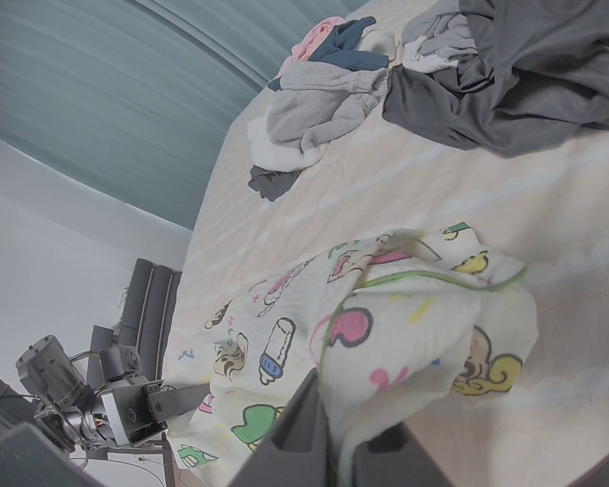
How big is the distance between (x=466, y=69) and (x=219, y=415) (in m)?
0.367

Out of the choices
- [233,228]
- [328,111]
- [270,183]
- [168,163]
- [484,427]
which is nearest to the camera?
[484,427]

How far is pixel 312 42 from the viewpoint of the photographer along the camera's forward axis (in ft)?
1.155

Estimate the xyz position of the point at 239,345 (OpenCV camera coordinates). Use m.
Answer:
(-0.048, 0.072, 0.150)

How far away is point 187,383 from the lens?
0.177m

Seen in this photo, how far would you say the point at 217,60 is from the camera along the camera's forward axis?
1.026 metres

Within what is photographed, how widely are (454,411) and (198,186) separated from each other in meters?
2.119

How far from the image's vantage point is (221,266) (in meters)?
0.490

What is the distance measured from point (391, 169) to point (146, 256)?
7.373 feet

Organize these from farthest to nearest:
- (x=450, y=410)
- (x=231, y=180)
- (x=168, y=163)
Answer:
(x=168, y=163) > (x=231, y=180) > (x=450, y=410)

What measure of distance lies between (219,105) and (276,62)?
45.7 centimetres

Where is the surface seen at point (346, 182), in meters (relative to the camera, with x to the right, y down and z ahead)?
(0.053, -0.079, 0.281)

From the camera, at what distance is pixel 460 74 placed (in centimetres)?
16.8

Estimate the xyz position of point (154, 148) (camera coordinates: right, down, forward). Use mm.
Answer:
(-1149, -713, 1480)

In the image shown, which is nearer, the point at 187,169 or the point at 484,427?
the point at 484,427

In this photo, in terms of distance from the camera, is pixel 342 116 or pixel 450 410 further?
pixel 342 116

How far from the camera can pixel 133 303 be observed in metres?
1.612

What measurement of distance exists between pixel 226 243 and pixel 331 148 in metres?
0.324

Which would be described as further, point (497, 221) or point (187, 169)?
point (187, 169)

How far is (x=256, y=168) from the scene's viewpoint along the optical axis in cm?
41.1

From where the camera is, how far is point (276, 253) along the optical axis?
33.5cm

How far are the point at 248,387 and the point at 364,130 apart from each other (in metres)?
0.322

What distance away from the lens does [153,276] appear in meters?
1.843
